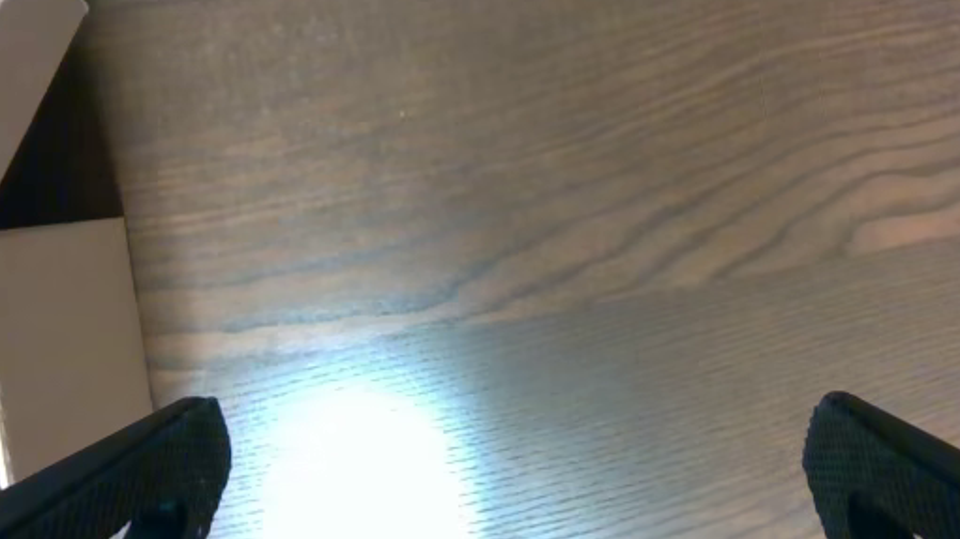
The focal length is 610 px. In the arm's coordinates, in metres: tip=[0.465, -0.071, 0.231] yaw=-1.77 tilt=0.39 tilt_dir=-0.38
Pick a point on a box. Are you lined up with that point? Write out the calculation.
Box: pixel (57, 391)
Where the gripper would land: (483, 260)
Error right in the image ≈ -0.185 m
Error up in the image ≈ -0.049 m
Image right, in the arm's axes = (cos(yaw), sin(yaw)) = (cos(-1.77), sin(-1.77)) = (-0.198, -0.980)
Image up, in the arm's axes = (-sin(yaw), cos(yaw)) = (0.980, -0.198)
Move = error right × image right + error up × image up = -0.185 × (-0.198, -0.980) + (-0.049) × (0.980, -0.198) = (-0.011, 0.191) m
New position = tip + move = (0.465, -0.071) + (-0.011, 0.191) = (0.454, 0.120) m
Distance to move = √((-0.011)² + 0.191²) = 0.191 m
Lined up (within 0.02 m)? 0.191 ≥ 0.02, so no
